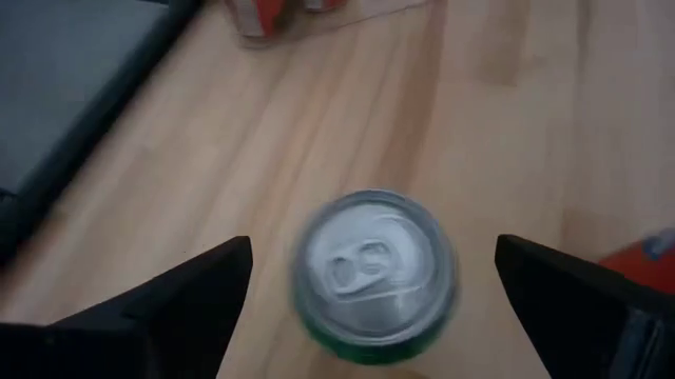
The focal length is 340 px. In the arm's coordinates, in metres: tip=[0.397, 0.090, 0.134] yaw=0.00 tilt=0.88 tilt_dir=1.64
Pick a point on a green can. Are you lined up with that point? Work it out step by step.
Green can: at (373, 277)
Going straight down, the gripper lands at: (371, 260)
Offset right in the picture ≈ 0.000 m
Offset up in the picture ≈ -0.005 m
Picture right, in the arm's axes = (cos(yaw), sin(yaw)) = (cos(0.00), sin(0.00)) = (1.000, 0.000)
Picture up, in the arm's axes = (-sin(yaw), cos(yaw)) = (0.000, 1.000)
Move = offset right × picture right + offset up × picture up = 0.000 × (1.000, 0.000) + (-0.005) × (0.000, 1.000) = (0.000, -0.005) m
Target = tip + move = (0.397, 0.090) + (0.000, -0.005) = (0.397, 0.085) m
Distance to move = √(0.000² + (-0.005)²) = 0.005 m
Lined up (within 0.02 m)? 0.005 < 0.02, so yes
